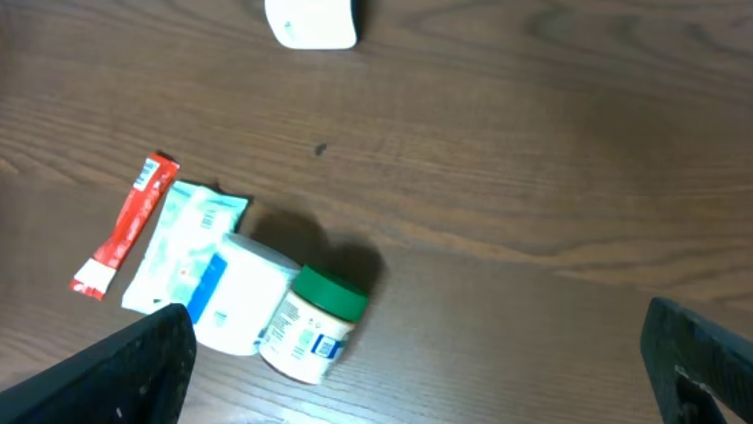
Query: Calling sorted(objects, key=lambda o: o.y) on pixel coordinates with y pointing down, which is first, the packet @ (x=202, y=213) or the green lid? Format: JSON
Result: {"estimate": "the packet"}
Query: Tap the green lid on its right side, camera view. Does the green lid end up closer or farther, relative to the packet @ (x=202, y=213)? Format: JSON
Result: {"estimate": "closer"}
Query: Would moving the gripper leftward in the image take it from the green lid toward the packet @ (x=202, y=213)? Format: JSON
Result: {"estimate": "yes"}
